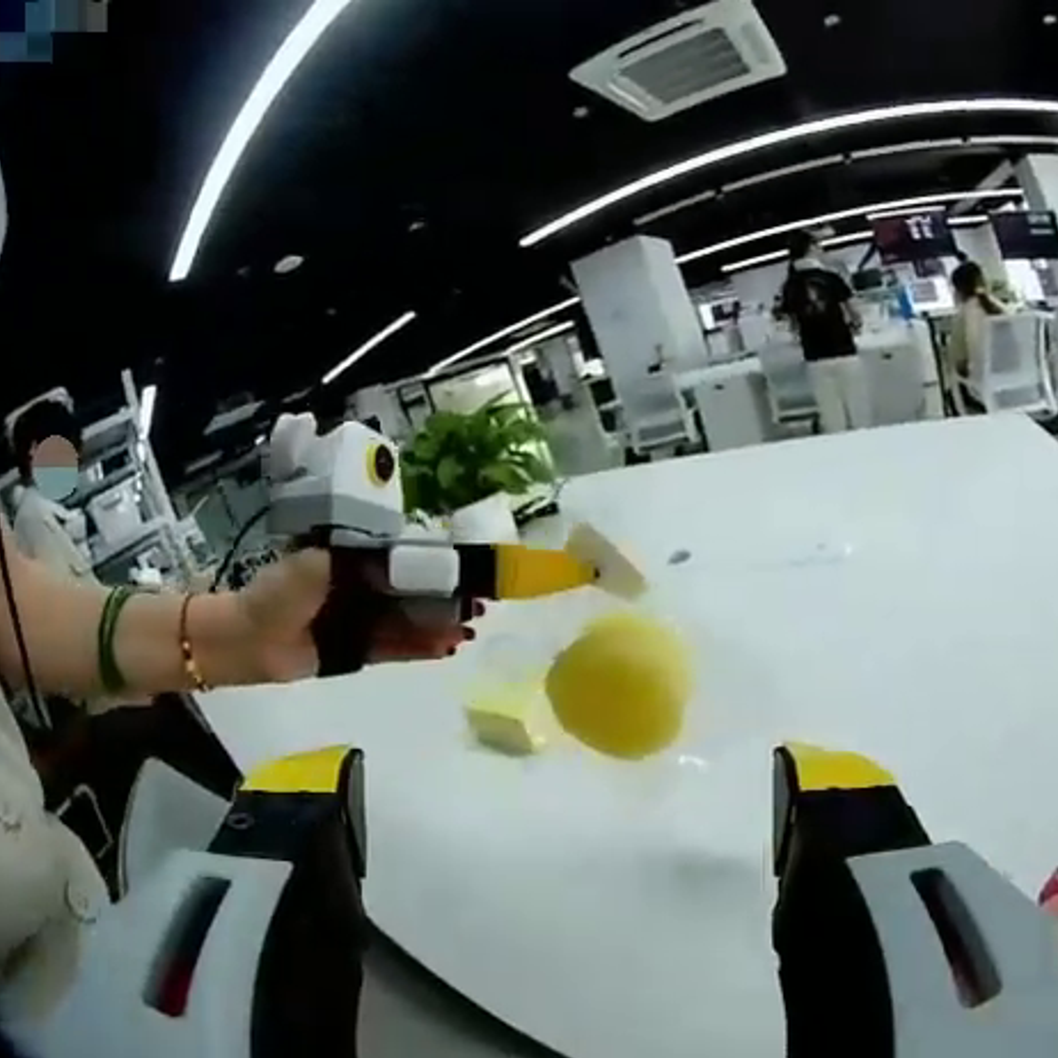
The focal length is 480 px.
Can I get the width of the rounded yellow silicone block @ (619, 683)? 0.070 m
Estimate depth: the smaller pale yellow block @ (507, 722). 0.420 m
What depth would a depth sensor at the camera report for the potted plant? 0.912 m
